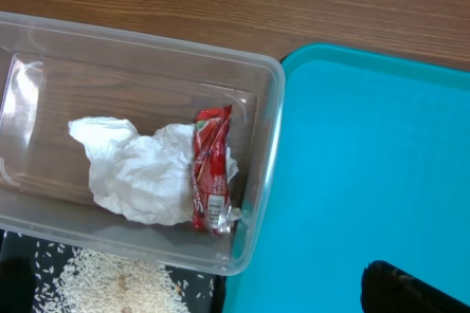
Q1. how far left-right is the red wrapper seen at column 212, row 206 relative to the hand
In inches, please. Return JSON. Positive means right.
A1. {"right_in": 0.5}

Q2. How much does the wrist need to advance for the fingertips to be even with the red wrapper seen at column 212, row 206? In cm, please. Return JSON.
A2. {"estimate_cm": 20.9}

